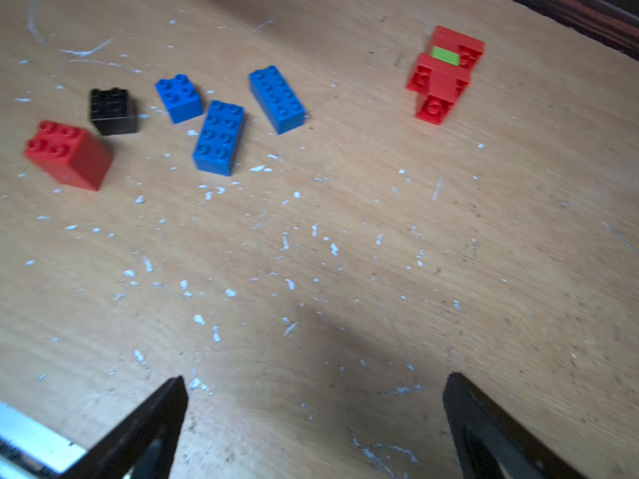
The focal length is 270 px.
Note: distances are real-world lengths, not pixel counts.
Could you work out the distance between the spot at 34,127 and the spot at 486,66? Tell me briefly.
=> They're about 0.520 m apart.
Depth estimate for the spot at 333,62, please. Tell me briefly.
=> It's roughly 0.324 m from the lens.
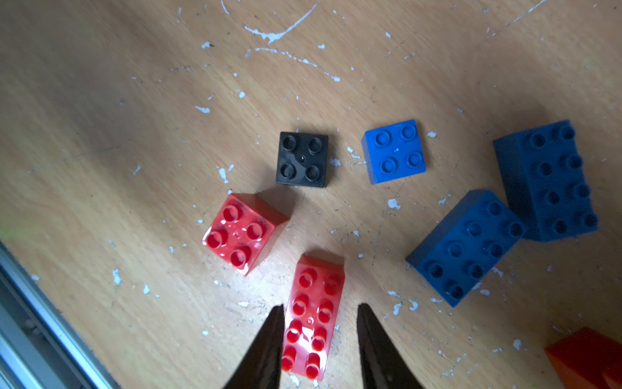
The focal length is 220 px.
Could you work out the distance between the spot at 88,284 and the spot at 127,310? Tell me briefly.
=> They're about 0.036 m apart.
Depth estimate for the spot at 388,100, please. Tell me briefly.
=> It's roughly 0.152 m from the lens.
